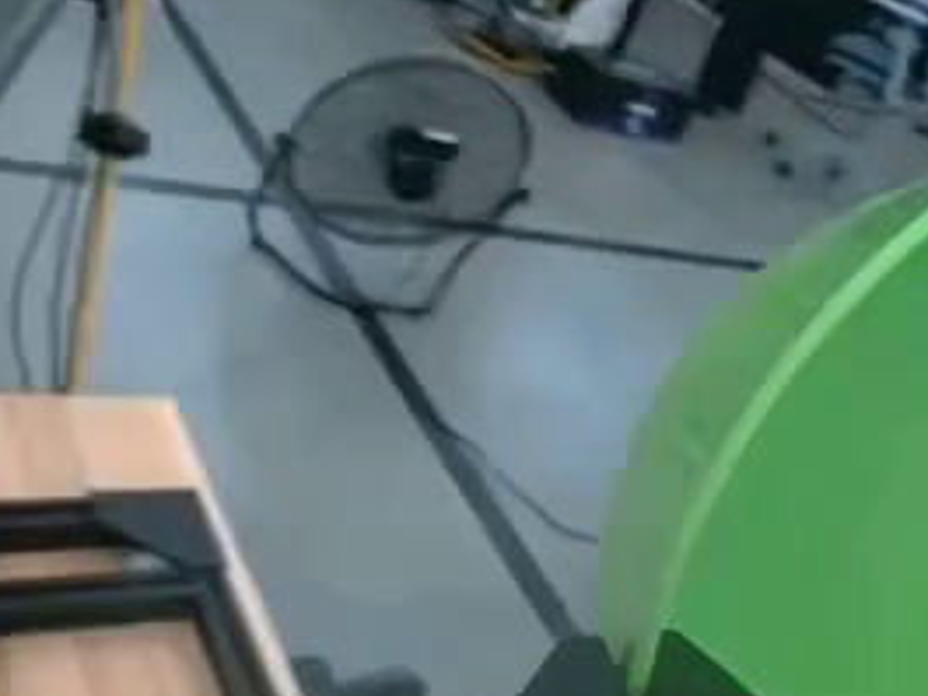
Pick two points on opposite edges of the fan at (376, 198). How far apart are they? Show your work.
Real size ≈ 62.3 cm
Edges: (302, 288), (479, 75)
Apparent size = √((479 − 302)² + (288 − 75)²) = 277 px
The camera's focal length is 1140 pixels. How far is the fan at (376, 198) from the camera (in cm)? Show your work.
Depth = focal length × real size / apparent size = 1140 × 62.3 / 277 = 256.4 cm
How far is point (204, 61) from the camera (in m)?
3.37
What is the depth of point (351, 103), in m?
2.46
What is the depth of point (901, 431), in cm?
14.7
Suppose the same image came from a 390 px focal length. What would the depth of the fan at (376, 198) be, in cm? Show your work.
Depth = focal length × real size / apparent size = 390 × 62.3 / 277 = 87.7 cm
